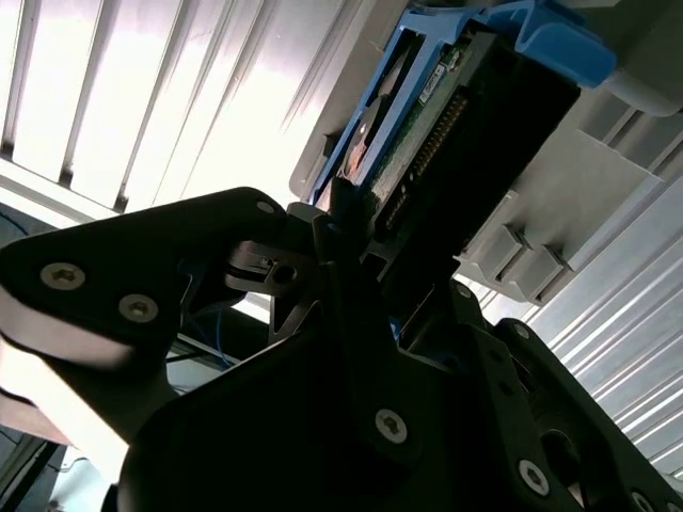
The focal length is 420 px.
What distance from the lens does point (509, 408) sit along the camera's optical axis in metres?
0.08

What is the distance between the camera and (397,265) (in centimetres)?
11.8

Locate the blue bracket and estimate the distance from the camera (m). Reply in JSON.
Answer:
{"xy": [554, 48], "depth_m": 0.087}

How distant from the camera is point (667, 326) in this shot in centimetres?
34.3

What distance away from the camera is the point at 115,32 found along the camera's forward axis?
0.24m

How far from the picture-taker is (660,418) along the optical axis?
0.40 m

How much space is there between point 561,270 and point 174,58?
285 millimetres

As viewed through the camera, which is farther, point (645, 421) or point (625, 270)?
point (645, 421)

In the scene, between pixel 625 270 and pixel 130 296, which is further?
pixel 625 270

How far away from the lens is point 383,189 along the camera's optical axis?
12.5 cm

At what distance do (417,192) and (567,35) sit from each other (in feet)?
0.15

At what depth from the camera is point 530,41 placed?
8.7cm

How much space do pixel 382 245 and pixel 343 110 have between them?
16.3 cm

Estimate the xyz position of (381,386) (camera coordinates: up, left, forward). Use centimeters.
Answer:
(-2.3, -0.7, 7.2)

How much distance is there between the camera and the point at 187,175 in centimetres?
29.0

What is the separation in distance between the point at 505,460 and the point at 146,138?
0.28 metres

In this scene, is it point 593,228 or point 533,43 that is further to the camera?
point 593,228

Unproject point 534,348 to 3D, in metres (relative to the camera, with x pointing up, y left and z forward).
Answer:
(-0.025, -0.052, 0.113)
